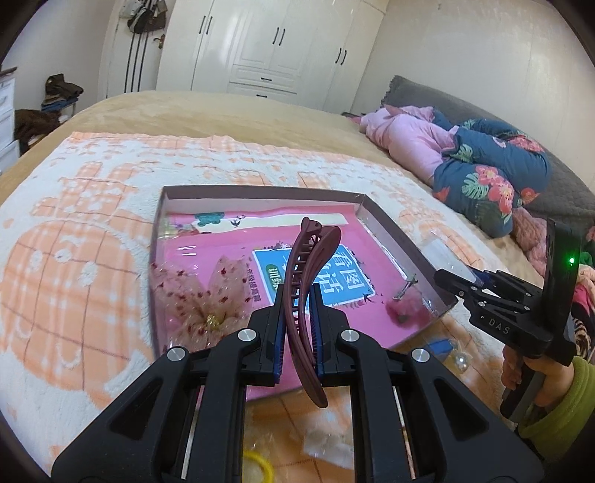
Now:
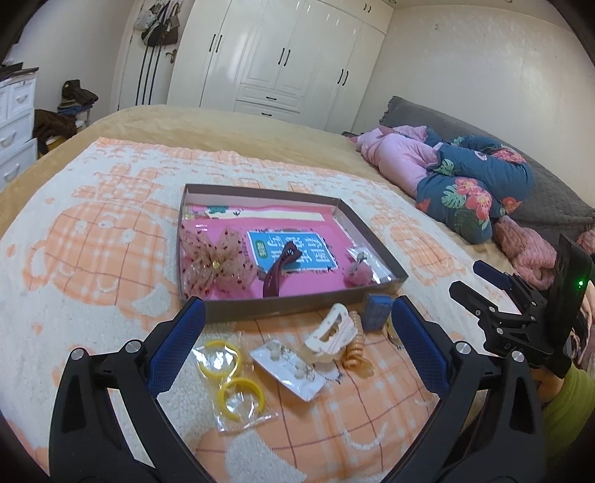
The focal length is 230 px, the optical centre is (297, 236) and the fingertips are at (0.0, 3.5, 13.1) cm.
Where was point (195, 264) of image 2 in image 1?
[179, 331]
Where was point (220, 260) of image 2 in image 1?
[218, 316]
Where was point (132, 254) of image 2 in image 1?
[95, 304]
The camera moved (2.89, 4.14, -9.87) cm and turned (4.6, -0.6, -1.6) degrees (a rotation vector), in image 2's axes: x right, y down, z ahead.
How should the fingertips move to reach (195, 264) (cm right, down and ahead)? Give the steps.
Match in image 1: (179, 331)
Lens distortion: too large to triangulate
Depth: about 22.0 cm
Right of the camera: about -10.6 cm
Down from the camera: about 2.9 cm
Offset = (right, down, depth) - fingertips = (-10.6, 2.9, 22.0) - (0.0, 3.5, 13.1) = (-10.6, -0.6, 8.9) cm
Between the fingers? no
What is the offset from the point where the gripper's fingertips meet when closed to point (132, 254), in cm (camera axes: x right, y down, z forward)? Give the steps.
Match in image 1: (95, 304)
Lens distortion: too large to triangulate
Depth: about 22.7 cm
Right of the camera: about -20.1 cm
Down from the camera: about 2.2 cm
Offset = (right, down, depth) - fingertips = (-20.1, 2.2, 22.7) - (0.0, 3.5, 13.1) = (-20.1, -1.3, 9.6) cm
Between the fingers? no
